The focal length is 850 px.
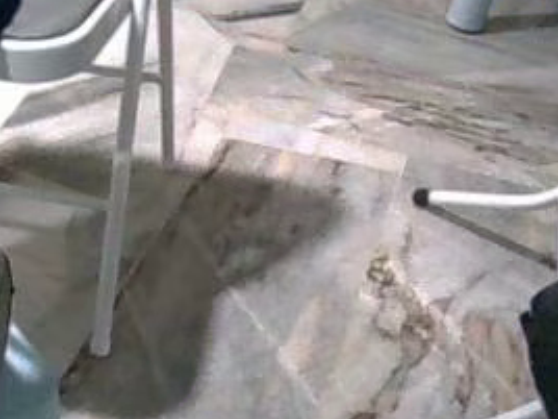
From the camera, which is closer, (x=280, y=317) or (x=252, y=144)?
(x=280, y=317)

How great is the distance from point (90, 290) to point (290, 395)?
0.309m

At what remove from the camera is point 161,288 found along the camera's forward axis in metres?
1.151

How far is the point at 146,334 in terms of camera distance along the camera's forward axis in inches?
42.61

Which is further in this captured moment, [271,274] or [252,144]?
[252,144]

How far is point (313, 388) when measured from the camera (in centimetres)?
104.7

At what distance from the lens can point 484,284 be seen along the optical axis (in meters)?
1.240

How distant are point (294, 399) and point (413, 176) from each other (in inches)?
20.87

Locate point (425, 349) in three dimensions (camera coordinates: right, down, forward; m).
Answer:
(0.192, 0.185, 1.126)

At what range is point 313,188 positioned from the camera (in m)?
1.372

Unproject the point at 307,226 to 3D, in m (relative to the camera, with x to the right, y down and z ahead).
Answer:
(0.040, 0.027, 1.295)

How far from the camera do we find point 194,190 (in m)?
1.331

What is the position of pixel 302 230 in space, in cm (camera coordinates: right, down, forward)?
(3.4, 3.3, 128.5)

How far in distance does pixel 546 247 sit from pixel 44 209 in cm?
76.1

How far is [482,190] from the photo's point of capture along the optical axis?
1.420 metres

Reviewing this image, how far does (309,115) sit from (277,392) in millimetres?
639

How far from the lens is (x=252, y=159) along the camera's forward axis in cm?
141.5

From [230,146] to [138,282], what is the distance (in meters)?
0.363

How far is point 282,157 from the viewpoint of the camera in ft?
4.692

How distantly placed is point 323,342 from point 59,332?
343 mm
